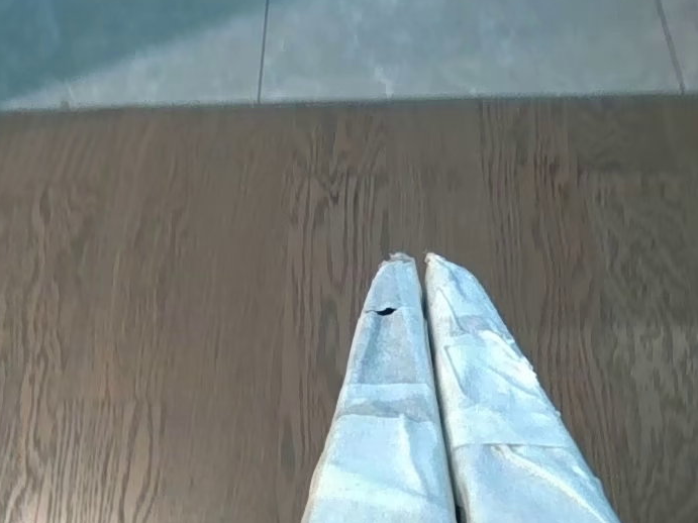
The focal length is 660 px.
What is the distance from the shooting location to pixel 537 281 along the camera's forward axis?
79.8cm

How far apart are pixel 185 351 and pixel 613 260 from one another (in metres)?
0.528

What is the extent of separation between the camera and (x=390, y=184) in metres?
0.875

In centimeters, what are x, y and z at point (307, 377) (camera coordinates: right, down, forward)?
(-4.8, 13.3, 74.9)

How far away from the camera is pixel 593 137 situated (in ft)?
2.952

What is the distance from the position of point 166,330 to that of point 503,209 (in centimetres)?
44.4

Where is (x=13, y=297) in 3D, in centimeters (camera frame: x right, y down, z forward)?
(-40.9, 4.5, 81.1)

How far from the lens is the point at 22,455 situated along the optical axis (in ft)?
2.341

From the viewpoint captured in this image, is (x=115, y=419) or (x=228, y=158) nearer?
(x=115, y=419)

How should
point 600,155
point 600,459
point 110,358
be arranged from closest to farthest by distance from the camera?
point 600,459
point 110,358
point 600,155

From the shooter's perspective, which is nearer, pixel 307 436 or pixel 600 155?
pixel 307 436

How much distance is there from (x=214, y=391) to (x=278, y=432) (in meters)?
0.089

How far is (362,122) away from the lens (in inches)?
36.50

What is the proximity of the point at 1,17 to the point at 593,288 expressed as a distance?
3.166 ft

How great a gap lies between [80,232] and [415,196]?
0.432m

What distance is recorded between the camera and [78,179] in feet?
2.939

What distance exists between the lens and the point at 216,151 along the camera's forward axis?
0.912 meters

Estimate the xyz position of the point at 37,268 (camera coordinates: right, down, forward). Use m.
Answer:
(-0.388, 0.010, 0.831)

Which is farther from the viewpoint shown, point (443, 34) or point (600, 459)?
point (443, 34)

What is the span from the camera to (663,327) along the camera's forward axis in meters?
0.761

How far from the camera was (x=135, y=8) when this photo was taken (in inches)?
41.75

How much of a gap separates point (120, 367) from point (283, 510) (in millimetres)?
254

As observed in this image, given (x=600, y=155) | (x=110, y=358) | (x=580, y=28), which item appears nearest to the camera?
(x=110, y=358)
